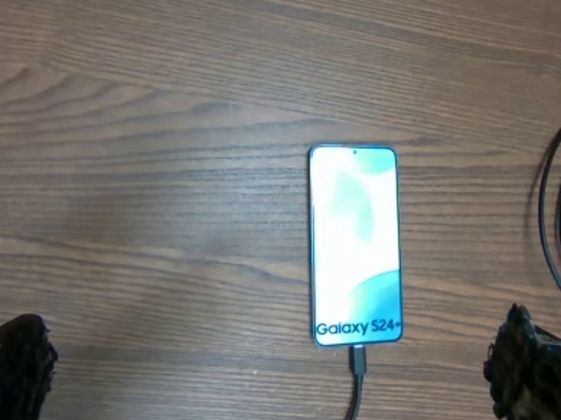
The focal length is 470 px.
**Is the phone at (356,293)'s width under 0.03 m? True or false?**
False

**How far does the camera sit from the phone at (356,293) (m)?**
0.370 m

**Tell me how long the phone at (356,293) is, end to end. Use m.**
0.156 m

